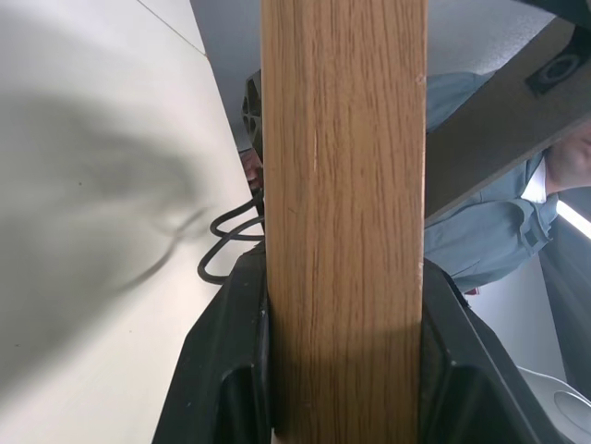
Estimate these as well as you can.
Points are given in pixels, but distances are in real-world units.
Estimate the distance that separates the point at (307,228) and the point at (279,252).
Best guess: 7 mm.
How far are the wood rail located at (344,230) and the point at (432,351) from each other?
Roughly 25 mm in a straight line.
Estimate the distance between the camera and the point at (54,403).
Close to 154 mm.
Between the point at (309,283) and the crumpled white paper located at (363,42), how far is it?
The camera can't see the crumpled white paper from here.
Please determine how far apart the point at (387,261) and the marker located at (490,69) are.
This photo doesn't show any marker.
